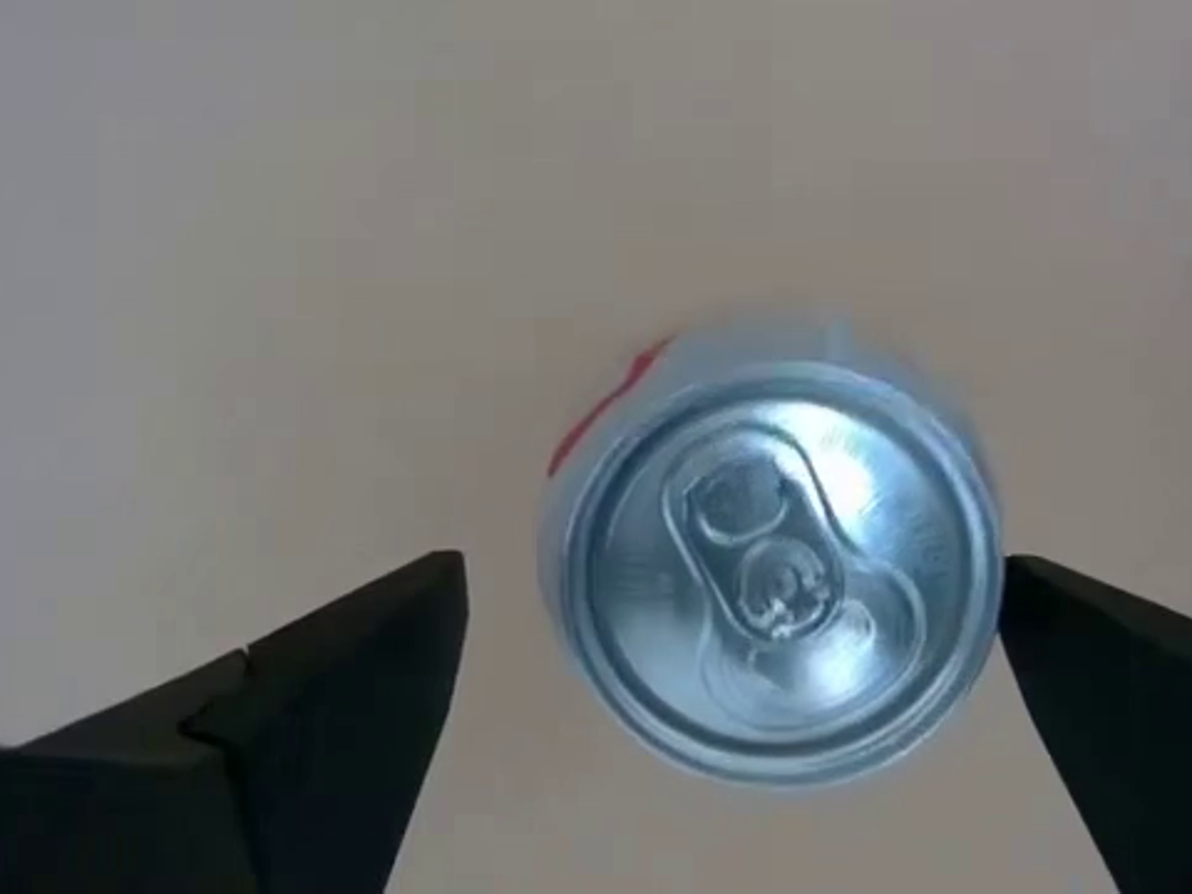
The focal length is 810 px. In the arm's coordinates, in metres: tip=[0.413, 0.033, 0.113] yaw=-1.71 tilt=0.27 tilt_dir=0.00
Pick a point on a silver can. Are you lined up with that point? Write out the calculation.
Silver can: at (776, 572)
Going straight down, the gripper lands at: (740, 586)
Error right in the image ≈ 0.003 m
Error up in the image ≈ 0.005 m
Image right, in the arm's axes = (cos(yaw), sin(yaw)) = (cos(-1.71), sin(-1.71)) = (-0.139, -0.990)
Image up, in the arm's axes = (-sin(yaw), cos(yaw)) = (0.990, -0.139)
Move = error right × image right + error up × image up = 0.003 × (-0.139, -0.990) + 0.005 × (0.990, -0.139) = (0.005, -0.004) m
New position = tip + move = (0.413, 0.033) + (0.005, -0.004) = (0.418, 0.029) m
Distance to move = √(0.005² + (-0.004)²) = 0.006 m
Lined up (within 0.02 m)? 0.006 < 0.02, so yes
